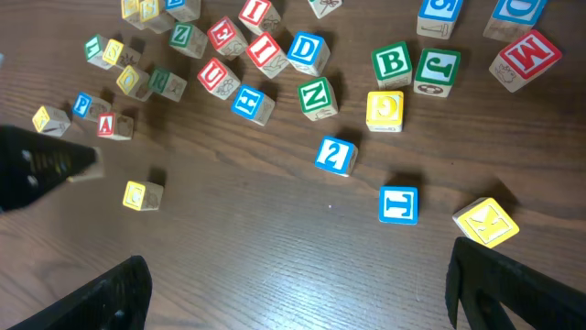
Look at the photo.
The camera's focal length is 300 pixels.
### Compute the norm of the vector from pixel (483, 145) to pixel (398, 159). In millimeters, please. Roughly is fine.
71

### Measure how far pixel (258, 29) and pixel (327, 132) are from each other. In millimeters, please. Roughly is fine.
136

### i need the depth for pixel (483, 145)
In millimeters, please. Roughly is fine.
255

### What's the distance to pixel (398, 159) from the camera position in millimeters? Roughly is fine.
279

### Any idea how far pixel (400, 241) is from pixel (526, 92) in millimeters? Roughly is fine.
166

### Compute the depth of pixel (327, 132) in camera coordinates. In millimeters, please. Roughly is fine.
306

